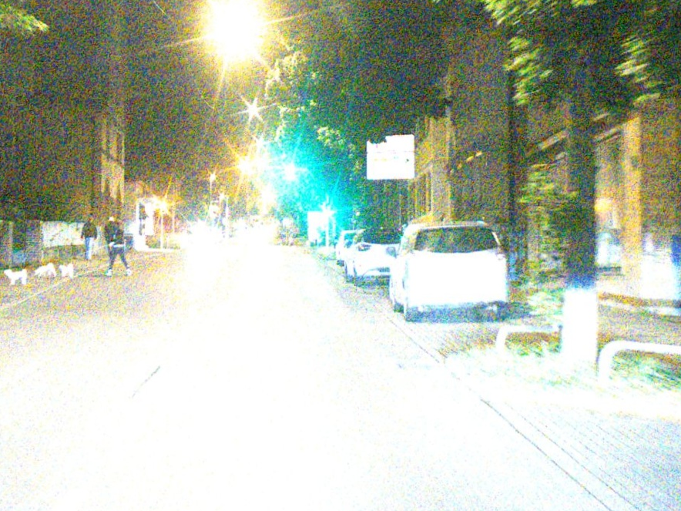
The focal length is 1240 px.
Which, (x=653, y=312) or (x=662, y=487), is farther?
(x=653, y=312)

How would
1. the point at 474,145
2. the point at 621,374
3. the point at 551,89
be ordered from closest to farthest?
the point at 621,374, the point at 551,89, the point at 474,145

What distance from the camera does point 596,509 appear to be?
6.94 meters

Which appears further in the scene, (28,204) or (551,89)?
(28,204)

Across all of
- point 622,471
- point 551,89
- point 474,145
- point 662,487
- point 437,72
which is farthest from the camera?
point 437,72

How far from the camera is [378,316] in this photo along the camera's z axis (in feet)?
71.7

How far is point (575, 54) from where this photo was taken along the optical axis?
41.3 feet

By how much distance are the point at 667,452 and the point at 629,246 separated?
540 inches

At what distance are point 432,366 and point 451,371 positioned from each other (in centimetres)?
48

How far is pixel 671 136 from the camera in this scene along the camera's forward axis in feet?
69.0

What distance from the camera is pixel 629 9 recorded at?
1178 cm

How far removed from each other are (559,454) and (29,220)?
39.2 meters

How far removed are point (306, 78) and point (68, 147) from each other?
26.3m

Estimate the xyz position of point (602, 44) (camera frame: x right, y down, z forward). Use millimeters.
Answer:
(2812, -2172, 13435)

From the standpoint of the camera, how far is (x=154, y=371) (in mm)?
13199

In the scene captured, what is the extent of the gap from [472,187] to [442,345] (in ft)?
79.3

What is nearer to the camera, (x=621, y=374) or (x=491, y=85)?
(x=621, y=374)

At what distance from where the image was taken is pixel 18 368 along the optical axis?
43.7ft

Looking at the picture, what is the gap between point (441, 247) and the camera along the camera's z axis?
20.8 m

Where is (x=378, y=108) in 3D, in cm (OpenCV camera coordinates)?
(117, -435, 3842)

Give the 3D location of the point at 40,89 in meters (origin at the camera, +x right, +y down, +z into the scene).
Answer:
(-15.09, -7.99, 61.93)

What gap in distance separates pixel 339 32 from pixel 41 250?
14.5m

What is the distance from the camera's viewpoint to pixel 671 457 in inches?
334
